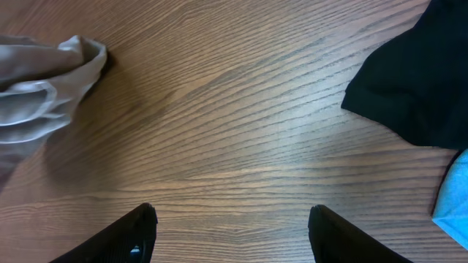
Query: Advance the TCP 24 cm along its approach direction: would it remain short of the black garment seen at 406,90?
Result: no
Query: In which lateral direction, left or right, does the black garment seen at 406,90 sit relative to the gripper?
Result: right
